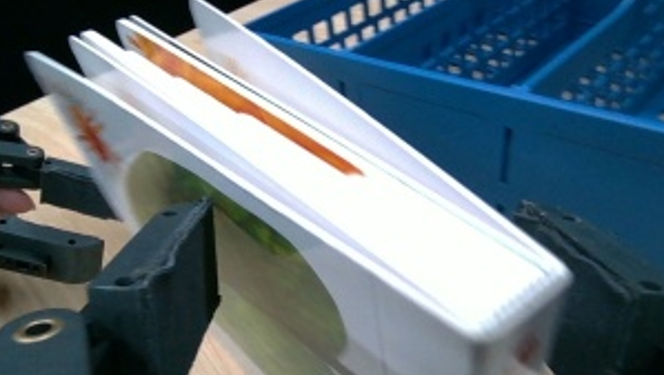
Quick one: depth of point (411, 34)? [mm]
253 mm or so.
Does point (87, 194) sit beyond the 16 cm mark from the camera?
yes
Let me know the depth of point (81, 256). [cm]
Around 19.2 cm.
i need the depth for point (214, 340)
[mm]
Estimated at 212 mm.
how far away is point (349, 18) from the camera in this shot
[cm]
32.7 cm, roughly.
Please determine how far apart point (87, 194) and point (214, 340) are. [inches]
Around 3.7 in, point to point.
